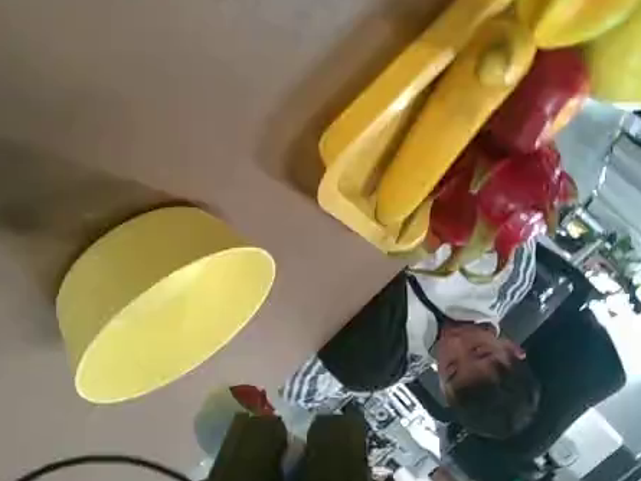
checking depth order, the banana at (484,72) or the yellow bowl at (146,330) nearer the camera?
the banana
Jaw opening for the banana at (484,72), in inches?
about 1.5 in
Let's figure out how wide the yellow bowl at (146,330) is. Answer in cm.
about 9.5 cm
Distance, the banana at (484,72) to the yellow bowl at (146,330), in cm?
about 23.4 cm
